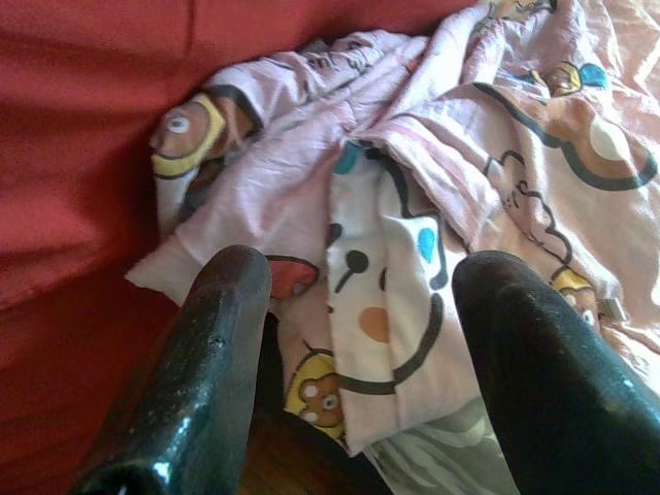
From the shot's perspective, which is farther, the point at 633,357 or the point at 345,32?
the point at 345,32

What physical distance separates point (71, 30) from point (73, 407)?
14.91 inches

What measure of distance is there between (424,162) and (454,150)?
3.7 centimetres

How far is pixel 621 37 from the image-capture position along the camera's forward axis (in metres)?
0.690

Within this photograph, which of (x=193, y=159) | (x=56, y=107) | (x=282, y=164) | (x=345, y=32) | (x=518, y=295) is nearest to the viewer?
(x=518, y=295)

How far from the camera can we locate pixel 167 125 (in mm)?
265

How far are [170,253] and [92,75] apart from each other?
13.9 cm

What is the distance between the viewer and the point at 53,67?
16.5cm

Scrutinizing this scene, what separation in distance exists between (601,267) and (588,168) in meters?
0.084

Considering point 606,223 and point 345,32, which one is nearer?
point 606,223

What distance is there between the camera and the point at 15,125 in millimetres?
177

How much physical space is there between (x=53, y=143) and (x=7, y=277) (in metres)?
0.096

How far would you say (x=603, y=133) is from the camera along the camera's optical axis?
1.149 ft

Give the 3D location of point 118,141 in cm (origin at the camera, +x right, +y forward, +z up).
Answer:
(-12.9, 24.9, 6.4)

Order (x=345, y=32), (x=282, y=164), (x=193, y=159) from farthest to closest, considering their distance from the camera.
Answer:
1. (x=345, y=32)
2. (x=282, y=164)
3. (x=193, y=159)

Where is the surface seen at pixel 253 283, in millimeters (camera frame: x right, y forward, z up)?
(-16, 86, -7)

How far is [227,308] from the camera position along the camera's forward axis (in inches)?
2.78

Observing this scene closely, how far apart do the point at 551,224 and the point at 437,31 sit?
0.878 ft

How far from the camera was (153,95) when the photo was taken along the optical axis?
0.239 m

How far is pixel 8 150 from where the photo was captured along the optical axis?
186 mm

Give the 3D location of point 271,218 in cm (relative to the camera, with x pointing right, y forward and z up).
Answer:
(-4.5, 30.7, 2.2)

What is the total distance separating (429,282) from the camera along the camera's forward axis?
308mm

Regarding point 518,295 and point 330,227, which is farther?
point 330,227
